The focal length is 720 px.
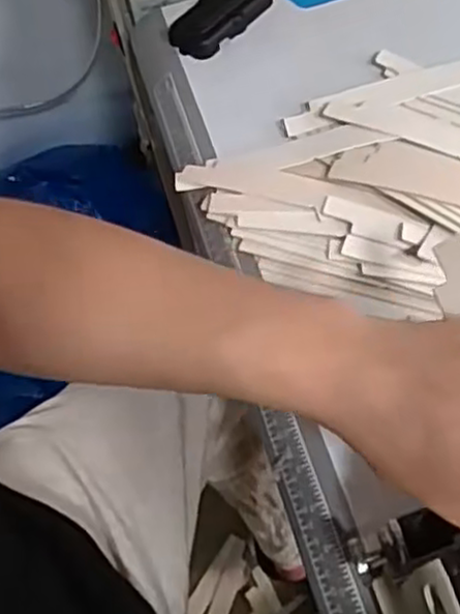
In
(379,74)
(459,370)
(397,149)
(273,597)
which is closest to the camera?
(459,370)

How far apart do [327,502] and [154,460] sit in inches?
6.82

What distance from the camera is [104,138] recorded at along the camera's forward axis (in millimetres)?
1292

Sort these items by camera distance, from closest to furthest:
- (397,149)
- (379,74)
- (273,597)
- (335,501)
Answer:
1. (335,501)
2. (397,149)
3. (379,74)
4. (273,597)

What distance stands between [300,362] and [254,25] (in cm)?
44.6

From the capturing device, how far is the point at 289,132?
23.74 inches

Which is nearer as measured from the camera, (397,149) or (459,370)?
(459,370)

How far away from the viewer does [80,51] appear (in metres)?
1.101

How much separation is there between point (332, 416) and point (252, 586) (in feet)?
2.898

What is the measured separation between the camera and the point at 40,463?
23.83 inches

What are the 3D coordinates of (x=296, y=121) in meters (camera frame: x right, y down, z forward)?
(0.057, -0.159, 0.605)

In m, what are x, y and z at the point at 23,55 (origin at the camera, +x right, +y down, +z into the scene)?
(-0.333, -0.403, 1.130)

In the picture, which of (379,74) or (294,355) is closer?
(294,355)

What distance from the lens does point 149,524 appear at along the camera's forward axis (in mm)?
587

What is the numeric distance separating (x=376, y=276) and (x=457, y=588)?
9.05 inches

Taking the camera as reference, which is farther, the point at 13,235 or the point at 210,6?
the point at 210,6

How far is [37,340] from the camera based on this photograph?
36.2 cm

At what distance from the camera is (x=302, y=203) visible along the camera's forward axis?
56.2 cm

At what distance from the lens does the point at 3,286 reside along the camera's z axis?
34.8cm

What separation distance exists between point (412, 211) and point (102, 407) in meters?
0.308

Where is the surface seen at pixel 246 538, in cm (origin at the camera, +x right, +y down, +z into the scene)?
(2.7, 34.1, 115.7)

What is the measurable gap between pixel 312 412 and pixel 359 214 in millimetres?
251

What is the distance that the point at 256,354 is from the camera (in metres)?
0.335
